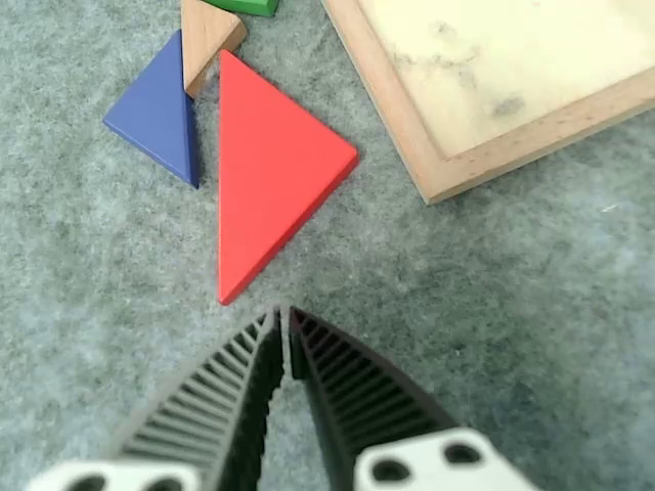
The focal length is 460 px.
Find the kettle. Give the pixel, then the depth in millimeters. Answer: Can't see any kettle
Point to the tan triangle, then give the depth in millimeters. Answer: (209, 37), 175 mm
Point to the red triangle. Answer: (268, 174)
